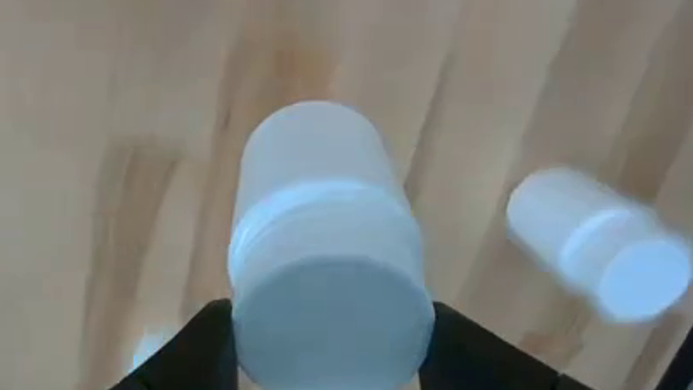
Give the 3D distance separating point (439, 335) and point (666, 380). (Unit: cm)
33.7 centimetres

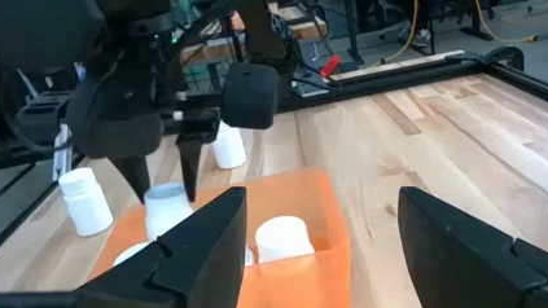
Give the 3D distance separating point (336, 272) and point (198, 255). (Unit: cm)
23.6 centimetres

